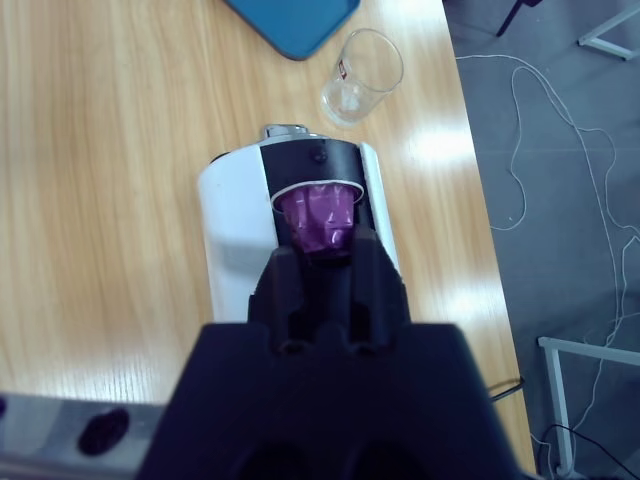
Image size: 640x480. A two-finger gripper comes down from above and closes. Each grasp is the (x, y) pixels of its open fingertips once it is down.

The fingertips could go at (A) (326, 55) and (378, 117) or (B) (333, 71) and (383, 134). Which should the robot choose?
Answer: A

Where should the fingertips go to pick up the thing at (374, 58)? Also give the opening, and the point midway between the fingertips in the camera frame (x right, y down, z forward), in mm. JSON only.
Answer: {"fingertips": [[332, 48], [390, 104]], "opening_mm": 90, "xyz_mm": [39, -205, 344]}

